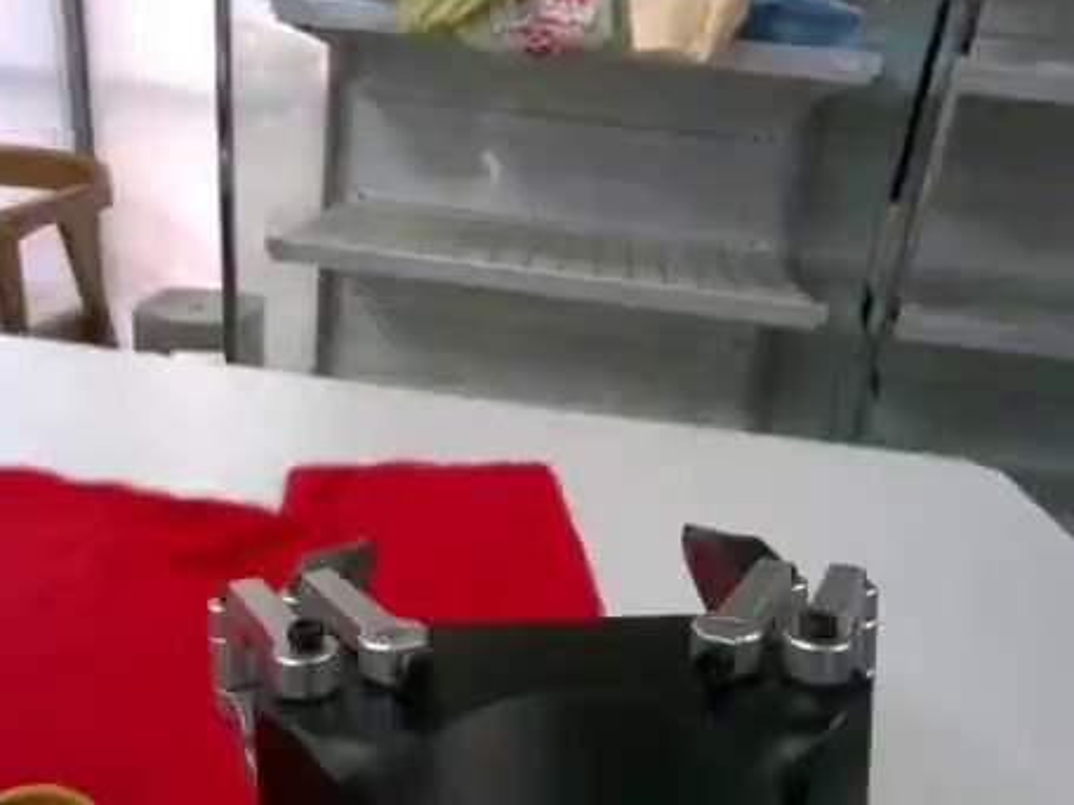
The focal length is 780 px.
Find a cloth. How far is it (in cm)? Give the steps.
Position in the image: (799, 15)
Edge pixels: (750, 7), (858, 21)
Span in the image = sqrt((858 - 750)^2 + (21 - 7)^2) = 109 px
Actual span: about 15.5 cm
Depth = focal length * actual span / span in the image = 780 * 15.5 / 109 = 110.9 cm
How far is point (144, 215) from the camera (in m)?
1.923
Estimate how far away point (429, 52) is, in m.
1.483
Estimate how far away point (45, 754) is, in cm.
24.8
